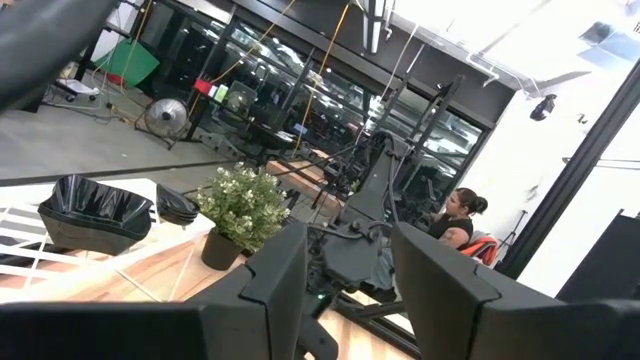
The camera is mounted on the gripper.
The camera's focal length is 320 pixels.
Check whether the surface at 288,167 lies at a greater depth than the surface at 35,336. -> yes
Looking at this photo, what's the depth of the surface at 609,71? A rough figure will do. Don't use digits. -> eight feet
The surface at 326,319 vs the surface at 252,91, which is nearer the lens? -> the surface at 326,319
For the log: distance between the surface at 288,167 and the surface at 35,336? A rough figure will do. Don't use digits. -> seven feet
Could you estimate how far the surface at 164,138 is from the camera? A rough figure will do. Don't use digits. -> thirteen feet
